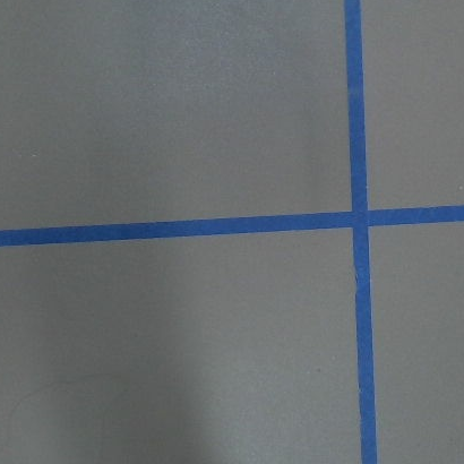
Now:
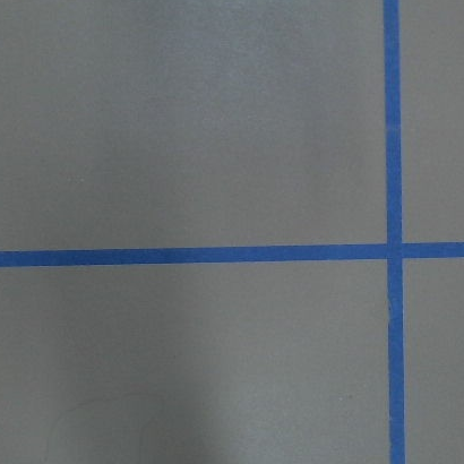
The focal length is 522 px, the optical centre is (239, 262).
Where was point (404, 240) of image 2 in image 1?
[369, 207]
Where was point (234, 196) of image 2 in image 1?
[193, 166]
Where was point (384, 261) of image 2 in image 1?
[349, 230]
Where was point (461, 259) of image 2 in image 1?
[428, 225]
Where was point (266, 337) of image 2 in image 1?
[230, 312]
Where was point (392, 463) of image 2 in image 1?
[363, 436]
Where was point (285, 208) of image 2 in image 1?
[246, 178]
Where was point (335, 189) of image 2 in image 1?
[297, 156]
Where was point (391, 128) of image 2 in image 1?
[352, 91]
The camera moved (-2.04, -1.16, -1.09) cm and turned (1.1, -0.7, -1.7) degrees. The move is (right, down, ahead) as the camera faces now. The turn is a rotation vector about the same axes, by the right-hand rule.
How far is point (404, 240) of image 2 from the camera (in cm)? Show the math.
Match in image 1: (369, 207)
Lens distortion: small
With the camera's turn undone = (369, 207) rotated by (-1.1, 0.7, 1.7) degrees = (377, 221)
Disparity in x = 377 − 404 = -27 px
Pixels from centre = 377 − 239 = 138 px
Depth = (focal length × move right − pixels from centre × move ahead) ÷ disparity = (522 × (-2.04) − 138 × (-1.09)) ÷ (-27) = (-1064.88 − (-150.42)) ÷ (-27) = -914.46 ÷ (-27) = 33.9 cm
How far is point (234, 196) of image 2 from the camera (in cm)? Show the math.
Match in image 1: (193, 166)
Lens distortion: small
With the camera's turn undone = (193, 166) rotated by (-1.1, 0.7, 1.7) degrees = (202, 175)
Disparity in x = 202 − 234 = -32 px
Pixels from centre = 202 − 239 = -37 px
Depth = (focal length × move right − pixels from centre × move ahead) ÷ disparity = (522 × (-2.04) − (-37) × (-1.09)) ÷ (-32) = (-1064.88 − 40.33) ÷ (-32) = -1105.21 ÷ (-32) = 34.5 cm
